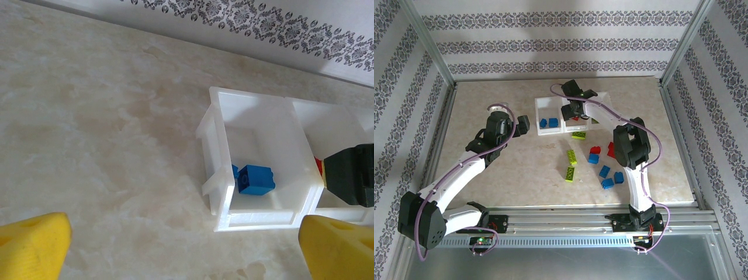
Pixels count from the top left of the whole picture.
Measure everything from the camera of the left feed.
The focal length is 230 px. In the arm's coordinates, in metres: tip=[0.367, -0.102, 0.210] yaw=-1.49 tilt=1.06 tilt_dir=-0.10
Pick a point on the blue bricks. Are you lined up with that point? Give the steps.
Blue bricks: at (256, 179)
Spot straight below the gripper: (129, 266)
Offset right in the picture ≈ 0.150 m
Offset up in the picture ≈ 0.107 m
Picture right, in the arm's axes = (cos(yaw), sin(yaw)) = (cos(-1.49), sin(-1.49)) = (0.081, -0.997)
Picture up, in the arm's axes = (-sin(yaw), cos(yaw)) = (0.997, 0.081)
Move = offset right × picture right + offset up × picture up = 0.150 × (0.081, -0.997) + 0.107 × (0.997, 0.081) = (0.119, -0.141) m
Target = tip + move = (0.367, -0.102) + (0.119, -0.141) = (0.486, -0.243) m
Distance to move = √(0.119² + (-0.141)²) = 0.185 m
Lined up (within 0.02 m)? 0.185 ≥ 0.02, so no
